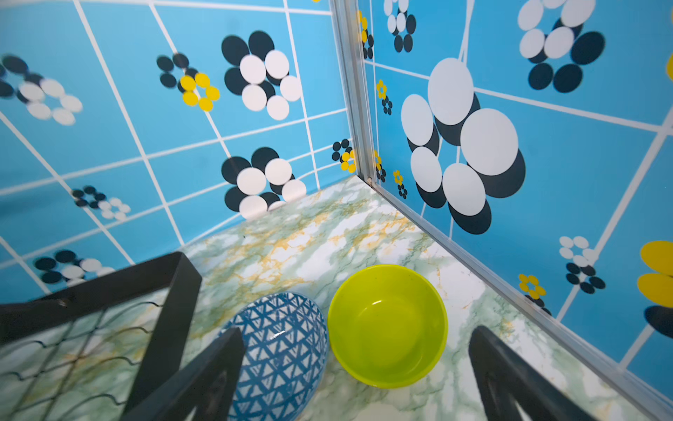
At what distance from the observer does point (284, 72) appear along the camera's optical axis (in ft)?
1.423

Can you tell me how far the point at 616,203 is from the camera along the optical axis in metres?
0.202

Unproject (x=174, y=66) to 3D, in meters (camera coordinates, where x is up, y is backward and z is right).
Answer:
(0.200, -0.359, -0.270)

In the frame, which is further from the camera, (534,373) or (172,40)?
(172,40)

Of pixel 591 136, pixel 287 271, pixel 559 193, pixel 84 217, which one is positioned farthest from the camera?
pixel 84 217

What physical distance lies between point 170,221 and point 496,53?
563mm

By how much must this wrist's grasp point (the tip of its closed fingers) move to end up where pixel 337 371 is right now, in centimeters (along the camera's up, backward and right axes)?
(-10.2, -13.8, -1.3)

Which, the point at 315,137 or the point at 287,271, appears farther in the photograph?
the point at 315,137

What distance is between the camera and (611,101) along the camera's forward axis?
0.183 meters

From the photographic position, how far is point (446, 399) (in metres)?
0.206

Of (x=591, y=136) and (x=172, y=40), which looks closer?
(x=591, y=136)

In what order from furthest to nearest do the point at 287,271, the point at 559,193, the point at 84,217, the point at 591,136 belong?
the point at 84,217 > the point at 287,271 > the point at 559,193 > the point at 591,136

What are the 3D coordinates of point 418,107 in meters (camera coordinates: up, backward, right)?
(0.145, -0.368, 0.108)

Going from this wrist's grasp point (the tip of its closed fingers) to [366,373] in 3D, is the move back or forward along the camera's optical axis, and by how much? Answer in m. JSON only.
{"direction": "forward", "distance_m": 0.129}

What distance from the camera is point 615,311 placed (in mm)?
229

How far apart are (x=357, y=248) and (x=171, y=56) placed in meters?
0.392

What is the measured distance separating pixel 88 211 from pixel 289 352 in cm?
41.1

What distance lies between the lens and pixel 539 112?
22.8 centimetres

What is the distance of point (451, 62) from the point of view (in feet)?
0.955

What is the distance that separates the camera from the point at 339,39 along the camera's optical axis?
1.445 feet

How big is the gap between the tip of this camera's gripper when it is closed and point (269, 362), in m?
0.200

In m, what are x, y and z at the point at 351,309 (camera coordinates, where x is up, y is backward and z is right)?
(-0.112, -0.273, 0.003)

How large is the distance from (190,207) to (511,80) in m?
0.535

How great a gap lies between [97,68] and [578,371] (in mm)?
649

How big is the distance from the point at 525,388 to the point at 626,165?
0.750ft

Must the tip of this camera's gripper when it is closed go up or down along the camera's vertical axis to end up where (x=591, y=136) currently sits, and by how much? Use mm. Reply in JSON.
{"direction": "up", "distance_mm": 106}

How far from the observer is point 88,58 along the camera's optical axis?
31.7 centimetres
